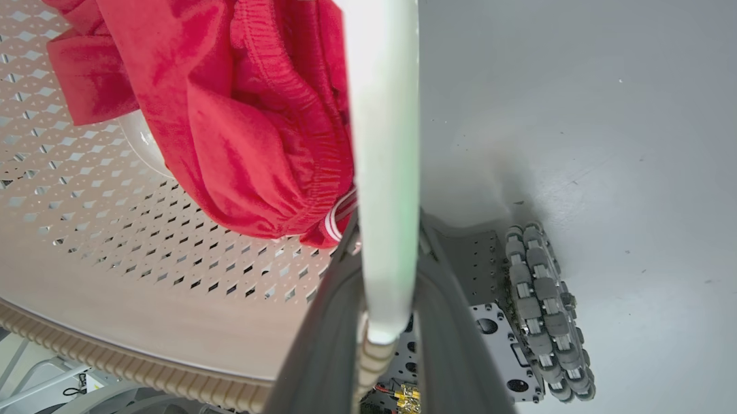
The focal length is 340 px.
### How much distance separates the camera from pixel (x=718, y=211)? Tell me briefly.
Pixel (x=718, y=211) appears at a camera distance of 200 mm.

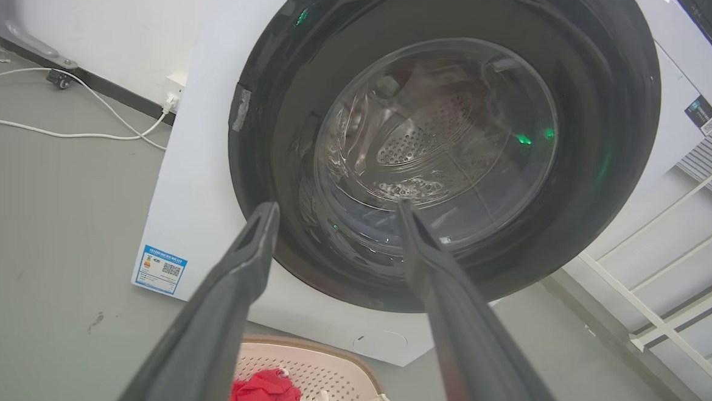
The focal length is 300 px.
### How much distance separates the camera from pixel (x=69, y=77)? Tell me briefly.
Pixel (x=69, y=77) appears at a camera distance of 860 mm.

